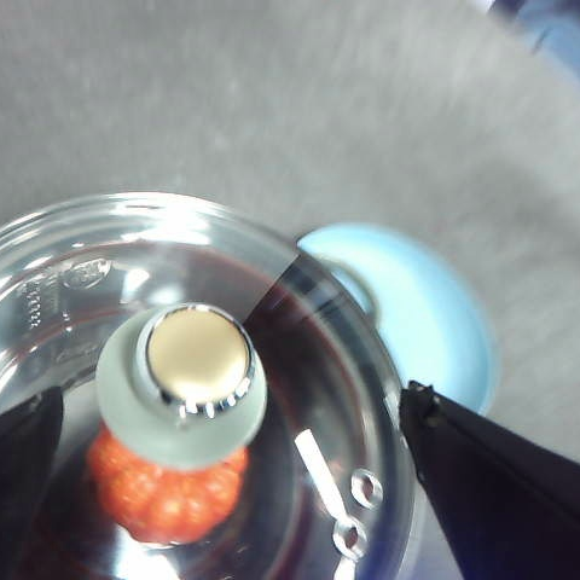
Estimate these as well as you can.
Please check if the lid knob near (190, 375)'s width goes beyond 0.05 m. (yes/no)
yes

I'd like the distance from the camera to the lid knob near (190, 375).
200 mm, roughly.

